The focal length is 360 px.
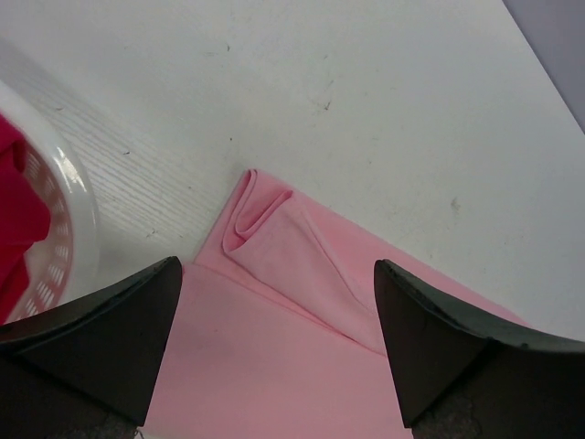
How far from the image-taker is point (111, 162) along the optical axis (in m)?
0.237

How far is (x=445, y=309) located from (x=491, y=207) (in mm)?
398

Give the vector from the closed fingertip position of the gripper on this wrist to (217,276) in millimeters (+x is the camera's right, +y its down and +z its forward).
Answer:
(-51, 23, 122)

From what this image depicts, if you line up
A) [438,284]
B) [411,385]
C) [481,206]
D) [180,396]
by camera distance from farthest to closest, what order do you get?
[481,206] → [438,284] → [180,396] → [411,385]

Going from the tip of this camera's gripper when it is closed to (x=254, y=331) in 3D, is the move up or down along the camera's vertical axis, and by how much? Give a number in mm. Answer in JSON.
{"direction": "down", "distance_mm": 69}

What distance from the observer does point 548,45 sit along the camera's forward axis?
1.520 feet

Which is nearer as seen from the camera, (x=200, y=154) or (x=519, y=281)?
(x=200, y=154)

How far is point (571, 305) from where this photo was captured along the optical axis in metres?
0.528

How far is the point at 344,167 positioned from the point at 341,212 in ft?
0.134

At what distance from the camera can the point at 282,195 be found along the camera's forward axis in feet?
0.973

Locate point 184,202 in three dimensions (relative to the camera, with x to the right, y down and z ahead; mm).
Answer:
(-77, -15, 260)

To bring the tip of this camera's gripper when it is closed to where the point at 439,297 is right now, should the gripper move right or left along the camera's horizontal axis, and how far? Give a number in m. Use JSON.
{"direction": "right", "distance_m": 0.046}

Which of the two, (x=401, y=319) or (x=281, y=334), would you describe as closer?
(x=401, y=319)

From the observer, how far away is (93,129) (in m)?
0.231

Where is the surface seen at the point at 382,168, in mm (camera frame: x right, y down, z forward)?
(89, -53, 348)

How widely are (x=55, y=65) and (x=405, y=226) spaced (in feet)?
1.035

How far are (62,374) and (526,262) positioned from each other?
532 millimetres

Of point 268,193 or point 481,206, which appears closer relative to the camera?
point 268,193

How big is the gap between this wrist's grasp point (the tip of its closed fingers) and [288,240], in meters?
0.150

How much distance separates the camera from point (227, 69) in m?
0.274

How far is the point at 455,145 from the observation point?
398 mm

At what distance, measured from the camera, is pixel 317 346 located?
316mm

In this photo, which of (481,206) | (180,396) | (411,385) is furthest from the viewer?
(481,206)

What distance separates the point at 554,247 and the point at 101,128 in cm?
57.3

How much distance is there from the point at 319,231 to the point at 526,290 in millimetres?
334

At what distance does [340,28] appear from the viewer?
0.323 meters

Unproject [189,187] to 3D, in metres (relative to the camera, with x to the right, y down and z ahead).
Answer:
(-0.073, -0.026, 0.262)
